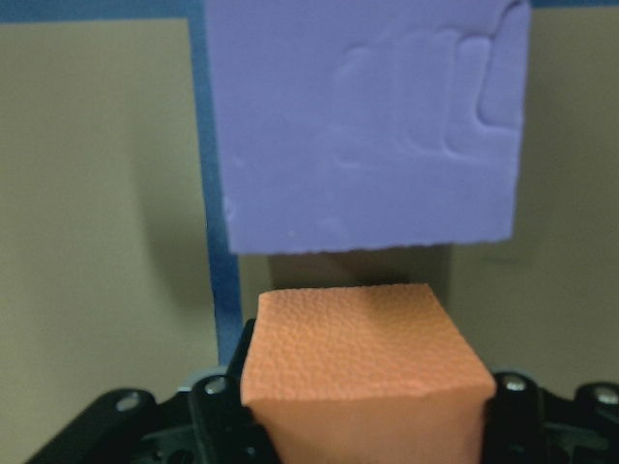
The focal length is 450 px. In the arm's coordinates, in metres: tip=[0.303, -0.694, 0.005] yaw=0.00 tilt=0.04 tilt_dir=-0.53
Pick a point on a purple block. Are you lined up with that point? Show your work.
Purple block: pixel (368, 115)
Going straight down, the gripper lands at: (349, 340)
Error right in the image ~ -0.001 m
Error up in the image ~ 0.076 m
Image right, in the arm's axes = (cos(yaw), sin(yaw)) = (cos(0.00), sin(0.00)) = (1.000, 0.000)
Image up, in the arm's axes = (-sin(yaw), cos(yaw)) = (0.000, 1.000)
Move = error right * image right + error up * image up = -0.001 * (1.000, 0.000) + 0.076 * (0.000, 1.000) = (-0.001, 0.076) m
New position = tip + move = (0.303, -0.694) + (-0.001, 0.076) = (0.302, -0.618) m
Length of the move = sqrt((-0.001)**2 + 0.076**2) = 0.076 m
Lined up (within 0.02 m)? 0.076 >= 0.02, so no
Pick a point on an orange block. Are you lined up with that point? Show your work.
Orange block: pixel (362, 374)
Going straight down, the gripper lands at: (349, 340)
Error right in the image ~ -0.001 m
Error up in the image ~ 0.017 m (measured parallel to the ground, though from here the point appears below the landing spot)
Image right, in the arm's axes = (cos(yaw), sin(yaw)) = (cos(0.00), sin(0.00)) = (1.000, 0.000)
Image up, in the arm's axes = (-sin(yaw), cos(yaw)) = (0.000, 1.000)
Move = error right * image right + error up * image up = -0.001 * (1.000, 0.000) + 0.017 * (0.000, 1.000) = (-0.001, 0.017) m
New position = tip + move = (0.303, -0.694) + (-0.001, 0.017) = (0.302, -0.677) m
Length of the move = sqrt((-0.001)**2 + 0.017**2) = 0.017 m
Lined up (within 0.02 m)? 0.017 < 0.02, so yes
